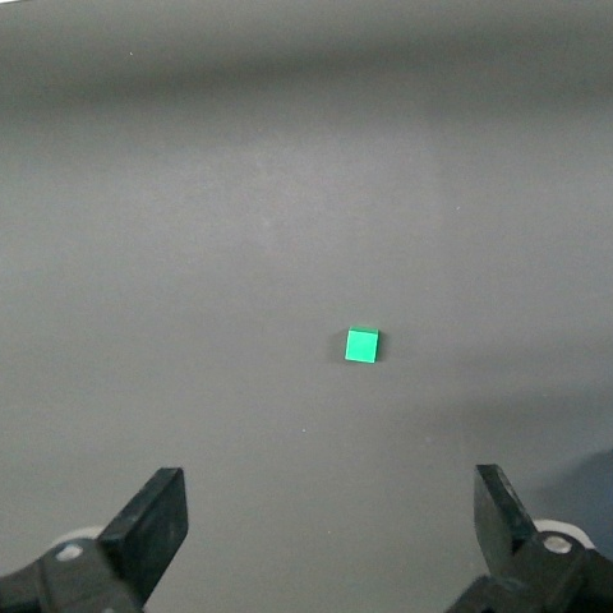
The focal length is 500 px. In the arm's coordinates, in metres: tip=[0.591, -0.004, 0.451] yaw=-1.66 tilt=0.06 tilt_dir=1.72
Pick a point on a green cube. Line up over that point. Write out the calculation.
Green cube: at (363, 339)
Going straight down, the gripper lands at: (377, 324)
Error right in the image ≈ -0.017 m
Error up in the image ≈ -0.016 m
Image right, in the arm's axes = (cos(yaw), sin(yaw)) = (cos(-1.66), sin(-1.66)) = (-0.089, -0.996)
Image up, in the arm's axes = (-sin(yaw), cos(yaw)) = (0.996, -0.089)
Move = error right × image right + error up × image up = -0.017 × (-0.089, -0.996) + (-0.016) × (0.996, -0.089) = (-0.014, 0.018) m
New position = tip + move = (0.591, -0.004) + (-0.014, 0.018) = (0.577, 0.014) m
Distance to move = √((-0.014)² + 0.018²) = 0.023 m
Lined up already (within 0.02 m)? 0.023 ≥ 0.02, so no
